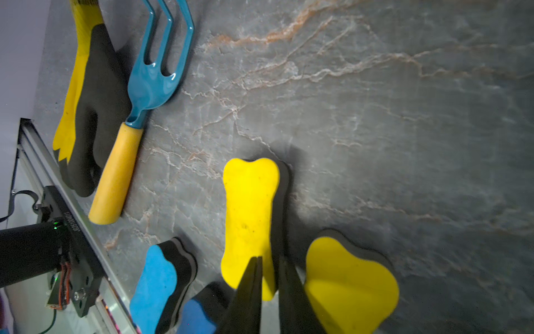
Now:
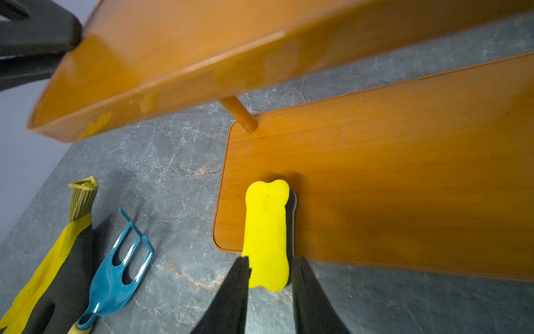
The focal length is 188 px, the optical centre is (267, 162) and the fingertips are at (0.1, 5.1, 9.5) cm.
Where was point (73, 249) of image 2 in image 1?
[93, 46]
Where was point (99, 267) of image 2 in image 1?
[131, 73]
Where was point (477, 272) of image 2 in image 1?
out of view
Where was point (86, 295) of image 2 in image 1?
[126, 100]
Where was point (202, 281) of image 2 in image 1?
[272, 33]
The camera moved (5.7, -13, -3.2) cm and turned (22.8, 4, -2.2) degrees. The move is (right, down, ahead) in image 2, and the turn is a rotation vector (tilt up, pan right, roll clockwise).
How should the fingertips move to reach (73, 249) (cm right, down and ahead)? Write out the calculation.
In image 1: (93, 46)
Lens distortion: small, but non-square pixels can throw off triangulation
Depth by eye ≈ 22.2 cm
Right of the camera ≈ -23.1 cm
Down from the camera ≈ 9.6 cm
From the fingertips = (right, down, depth) - fingertips = (-23.1, 9.6, 22.2) - (0.1, 5.1, 9.5) = (-23.2, 4.5, 12.7) cm
Between the fingers? no
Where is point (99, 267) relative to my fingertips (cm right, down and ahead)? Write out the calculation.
In image 1: (131, 73)
Lens distortion: small, but non-square pixels can throw off triangulation
Depth by eye ≈ 22.6 cm
Right of the camera ≈ -20.4 cm
Down from the camera ≈ 11.8 cm
From the fingertips = (right, down, depth) - fingertips = (-20.4, 11.8, 22.6) - (0.1, 5.1, 9.5) = (-20.5, 6.7, 13.1) cm
Between the fingers? no
